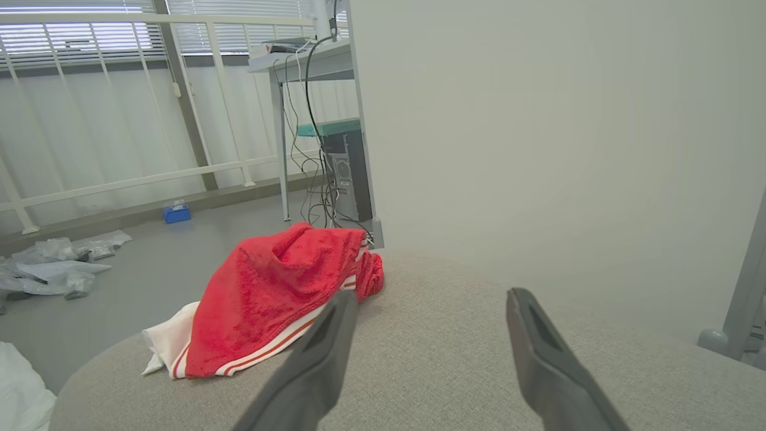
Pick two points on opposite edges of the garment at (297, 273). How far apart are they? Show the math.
Actual span ≈ 19.1 cm
Edges: (190, 339), (364, 233)
Span in pixels = √((364 - 190)² + (339 - 233)²) = 204 px
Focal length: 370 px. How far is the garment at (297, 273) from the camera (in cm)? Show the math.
Depth = focal length × actual span / span in pixels = 370 × 19.1 / 204 = 34.6 cm
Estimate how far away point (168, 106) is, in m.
1.780
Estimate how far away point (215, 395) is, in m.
0.308
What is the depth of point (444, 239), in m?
0.956
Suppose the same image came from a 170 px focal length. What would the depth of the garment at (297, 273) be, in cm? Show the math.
Depth = focal length × actual span / span in pixels = 170 × 19.1 / 204 = 15.9 cm
